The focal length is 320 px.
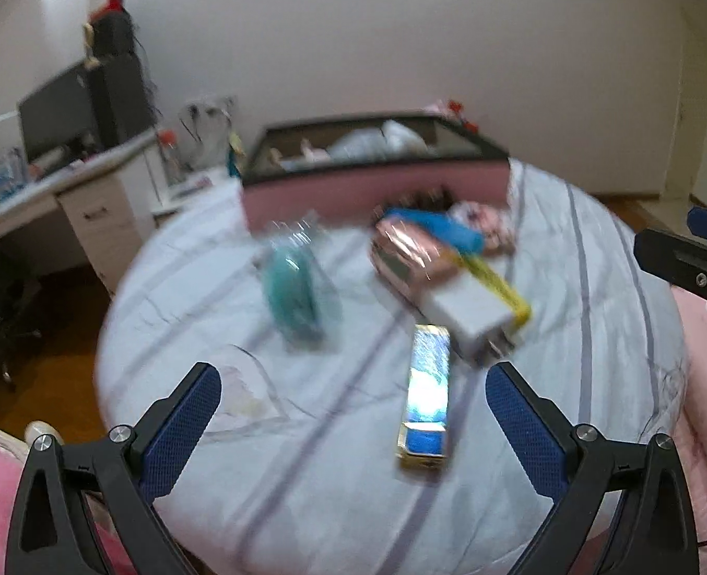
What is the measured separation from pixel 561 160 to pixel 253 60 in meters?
1.87

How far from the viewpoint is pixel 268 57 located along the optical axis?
3.572 feet

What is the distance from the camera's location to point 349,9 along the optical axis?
1.00 metres

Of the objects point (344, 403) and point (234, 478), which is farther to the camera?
point (344, 403)

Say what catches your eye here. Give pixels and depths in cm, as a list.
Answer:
- white box (468, 312): 17.7 cm
- long narrow shiny carton (426, 393): 14.3 cm
- yellow strip (497, 289): 20.3 cm
- pink metallic pack (411, 255): 20.1 cm
- pink box (374, 184): 29.5 cm

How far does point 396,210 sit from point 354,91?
4.150ft

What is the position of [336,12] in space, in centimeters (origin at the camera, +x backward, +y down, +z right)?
(-100.3, -116.9, -7.2)

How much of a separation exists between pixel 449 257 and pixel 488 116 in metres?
1.63

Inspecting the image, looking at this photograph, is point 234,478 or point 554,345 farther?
point 554,345

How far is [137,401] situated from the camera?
0.510ft

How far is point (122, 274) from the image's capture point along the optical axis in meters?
1.03

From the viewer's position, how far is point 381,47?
1.14m

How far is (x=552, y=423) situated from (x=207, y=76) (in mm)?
1552

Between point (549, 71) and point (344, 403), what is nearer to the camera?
point (344, 403)

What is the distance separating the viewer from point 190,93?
111.0 cm

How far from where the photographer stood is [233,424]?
0.15 m

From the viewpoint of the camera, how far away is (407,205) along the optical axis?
0.30 meters

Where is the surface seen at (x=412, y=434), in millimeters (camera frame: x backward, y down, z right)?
(-127, 64, 26)
